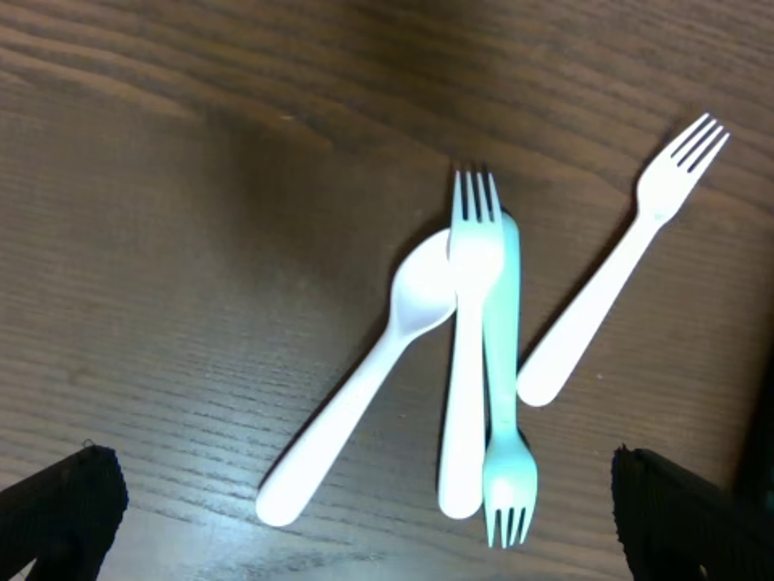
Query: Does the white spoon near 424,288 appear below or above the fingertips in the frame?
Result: above
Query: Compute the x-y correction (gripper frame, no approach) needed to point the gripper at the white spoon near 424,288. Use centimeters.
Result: right: 2.9 and down: 3.1
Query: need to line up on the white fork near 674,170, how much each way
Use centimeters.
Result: right: 15.3 and up: 1.4
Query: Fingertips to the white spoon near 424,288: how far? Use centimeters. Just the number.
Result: 15.0
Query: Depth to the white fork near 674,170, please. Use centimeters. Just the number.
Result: 25.4
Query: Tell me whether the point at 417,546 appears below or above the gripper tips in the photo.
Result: below
